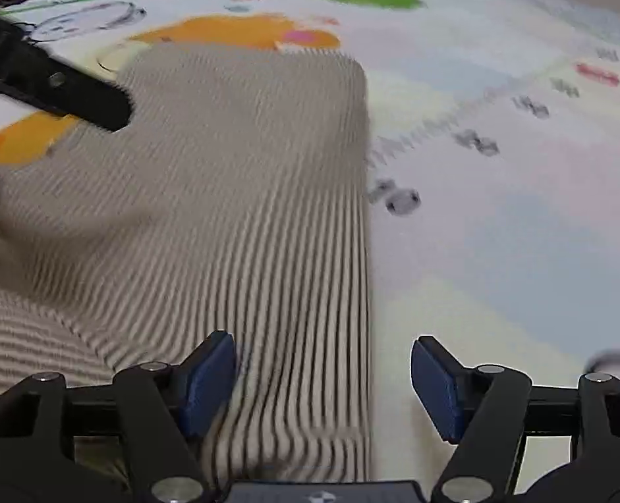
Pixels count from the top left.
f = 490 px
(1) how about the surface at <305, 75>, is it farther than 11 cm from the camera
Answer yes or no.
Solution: Yes.
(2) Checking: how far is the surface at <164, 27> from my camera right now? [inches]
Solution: About 21.2 in from the camera.
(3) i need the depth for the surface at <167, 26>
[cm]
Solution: 55.2 cm or so.
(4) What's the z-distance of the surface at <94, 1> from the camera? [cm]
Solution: About 72.4 cm.
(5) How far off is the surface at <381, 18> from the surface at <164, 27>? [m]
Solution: Approximately 0.275 m.
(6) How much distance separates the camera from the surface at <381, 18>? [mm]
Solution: I'd say 579 mm.
